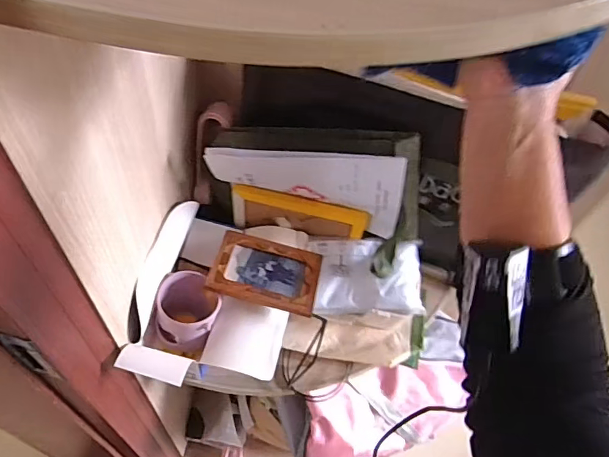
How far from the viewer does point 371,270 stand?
28.99 inches

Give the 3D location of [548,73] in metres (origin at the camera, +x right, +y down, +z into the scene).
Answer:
(0.142, -0.089, 0.303)

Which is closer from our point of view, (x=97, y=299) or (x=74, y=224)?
(x=74, y=224)

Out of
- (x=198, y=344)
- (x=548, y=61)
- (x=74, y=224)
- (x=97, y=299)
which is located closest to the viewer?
(x=548, y=61)

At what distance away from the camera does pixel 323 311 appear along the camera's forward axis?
28.88 inches

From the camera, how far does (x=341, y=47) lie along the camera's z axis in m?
0.263

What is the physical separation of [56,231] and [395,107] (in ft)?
1.515

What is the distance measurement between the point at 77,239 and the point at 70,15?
0.249 metres

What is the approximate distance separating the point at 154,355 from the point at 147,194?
212 mm

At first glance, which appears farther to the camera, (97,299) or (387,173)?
(387,173)

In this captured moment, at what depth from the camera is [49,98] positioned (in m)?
0.375

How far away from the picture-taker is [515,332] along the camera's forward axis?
30.5cm

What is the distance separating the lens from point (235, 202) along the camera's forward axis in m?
0.765

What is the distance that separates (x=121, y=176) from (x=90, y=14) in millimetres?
292

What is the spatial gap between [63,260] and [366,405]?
1.999ft

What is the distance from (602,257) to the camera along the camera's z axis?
158.0 centimetres

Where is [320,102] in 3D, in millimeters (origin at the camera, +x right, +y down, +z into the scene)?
(19, -180, 716)

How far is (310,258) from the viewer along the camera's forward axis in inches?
28.96

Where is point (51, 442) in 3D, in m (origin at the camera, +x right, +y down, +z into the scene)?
(-0.693, 0.583, 1.193)

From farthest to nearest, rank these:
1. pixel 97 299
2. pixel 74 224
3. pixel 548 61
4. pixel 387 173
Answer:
1. pixel 387 173
2. pixel 97 299
3. pixel 74 224
4. pixel 548 61

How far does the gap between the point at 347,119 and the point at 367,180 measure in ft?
0.384

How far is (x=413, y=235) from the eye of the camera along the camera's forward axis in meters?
0.741

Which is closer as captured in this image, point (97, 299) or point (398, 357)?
point (97, 299)
